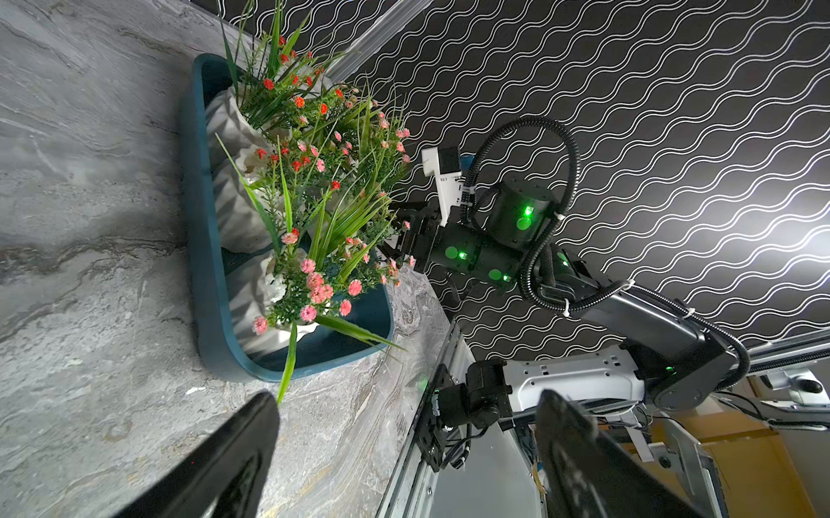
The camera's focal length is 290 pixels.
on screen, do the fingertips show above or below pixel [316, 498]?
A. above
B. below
A
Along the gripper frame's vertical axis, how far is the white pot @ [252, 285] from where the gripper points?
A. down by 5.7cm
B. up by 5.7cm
A
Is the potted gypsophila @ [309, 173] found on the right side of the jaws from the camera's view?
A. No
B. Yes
A
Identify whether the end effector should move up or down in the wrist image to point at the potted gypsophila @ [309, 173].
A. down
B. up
B
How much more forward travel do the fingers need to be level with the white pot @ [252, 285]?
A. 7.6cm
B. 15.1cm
B
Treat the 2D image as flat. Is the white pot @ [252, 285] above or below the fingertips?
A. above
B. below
A
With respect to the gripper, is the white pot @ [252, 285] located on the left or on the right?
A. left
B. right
A
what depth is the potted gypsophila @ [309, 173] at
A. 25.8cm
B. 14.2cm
A
